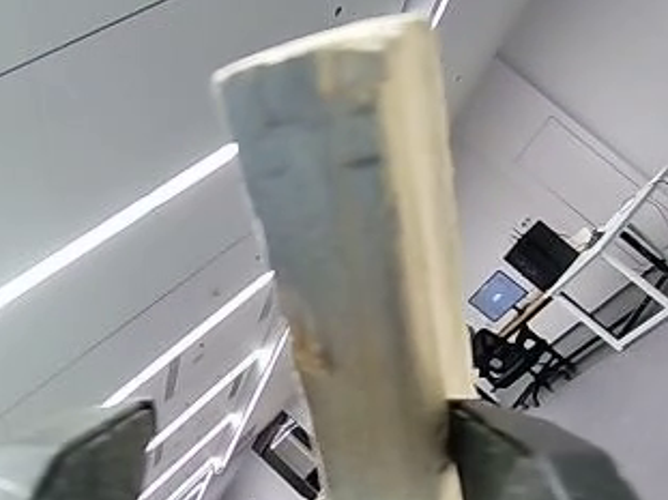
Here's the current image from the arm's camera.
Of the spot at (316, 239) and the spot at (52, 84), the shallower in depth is the spot at (316, 239).
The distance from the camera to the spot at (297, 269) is 3.4 inches.
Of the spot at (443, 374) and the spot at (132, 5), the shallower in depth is the spot at (443, 374).
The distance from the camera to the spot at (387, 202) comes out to 3.3 inches.
